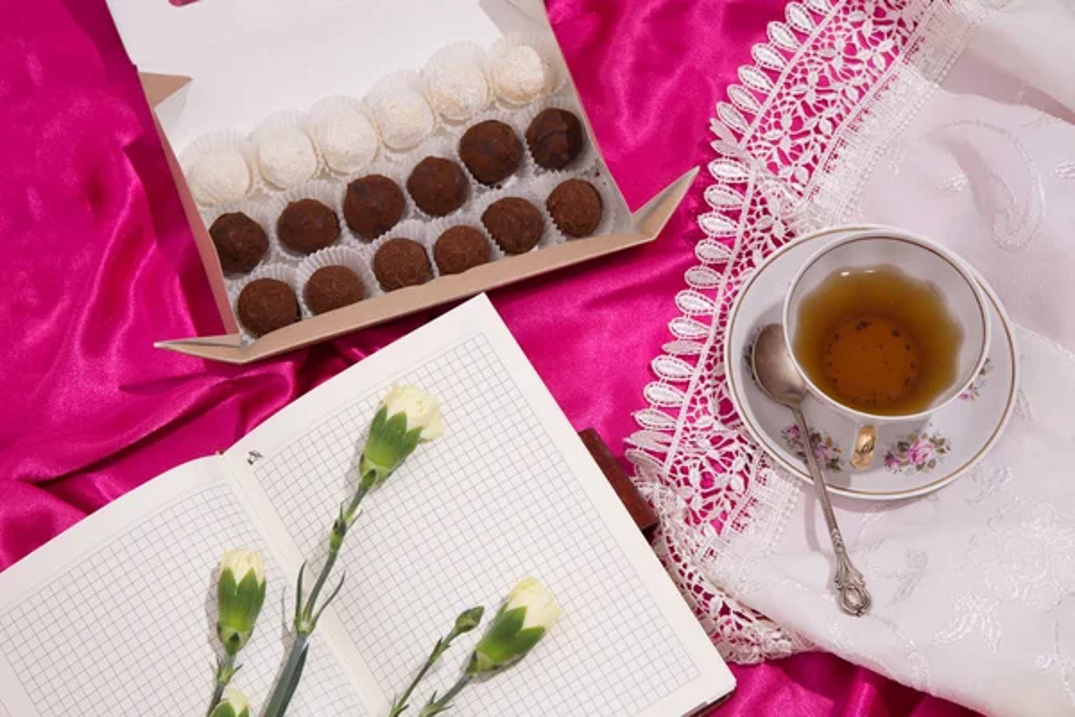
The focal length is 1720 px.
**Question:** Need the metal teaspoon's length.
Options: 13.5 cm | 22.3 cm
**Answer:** 13.5 cm

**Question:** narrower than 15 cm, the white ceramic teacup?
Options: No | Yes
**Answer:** Yes

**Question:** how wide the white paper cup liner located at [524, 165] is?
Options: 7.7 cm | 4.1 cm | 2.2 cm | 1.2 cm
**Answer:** 4.1 cm

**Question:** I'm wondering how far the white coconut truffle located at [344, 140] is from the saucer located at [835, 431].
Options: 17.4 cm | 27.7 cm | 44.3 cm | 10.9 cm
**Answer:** 27.7 cm

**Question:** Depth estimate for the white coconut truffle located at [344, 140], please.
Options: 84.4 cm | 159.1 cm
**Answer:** 84.4 cm

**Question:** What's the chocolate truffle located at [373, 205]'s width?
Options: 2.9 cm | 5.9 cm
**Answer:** 2.9 cm

